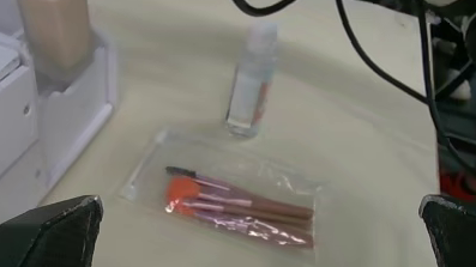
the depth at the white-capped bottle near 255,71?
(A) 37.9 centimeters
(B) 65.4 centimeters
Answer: A
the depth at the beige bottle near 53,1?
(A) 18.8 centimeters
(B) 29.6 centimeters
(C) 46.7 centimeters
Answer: B
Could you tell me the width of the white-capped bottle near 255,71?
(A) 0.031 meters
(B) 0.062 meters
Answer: A
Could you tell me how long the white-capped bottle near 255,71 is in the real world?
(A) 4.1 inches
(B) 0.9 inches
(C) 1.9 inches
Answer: A
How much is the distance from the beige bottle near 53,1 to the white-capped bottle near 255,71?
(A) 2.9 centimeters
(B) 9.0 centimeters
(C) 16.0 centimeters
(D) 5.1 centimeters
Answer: C
